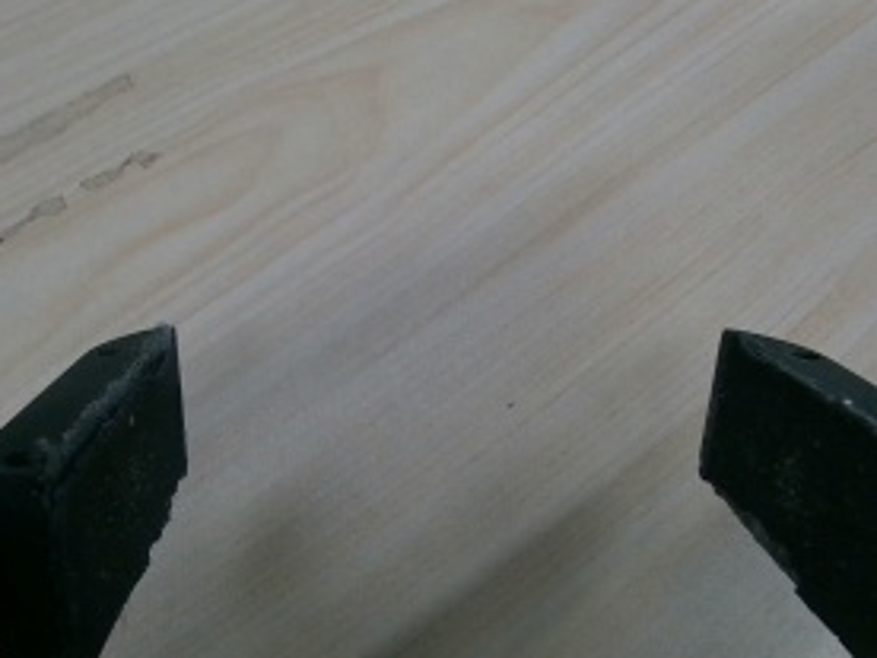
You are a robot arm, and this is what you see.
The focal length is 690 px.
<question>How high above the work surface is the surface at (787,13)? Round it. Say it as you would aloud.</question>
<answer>Zero centimetres.</answer>
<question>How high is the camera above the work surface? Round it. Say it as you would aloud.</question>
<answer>Twelve centimetres.</answer>
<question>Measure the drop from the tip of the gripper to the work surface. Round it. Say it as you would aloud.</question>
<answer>Two centimetres.</answer>
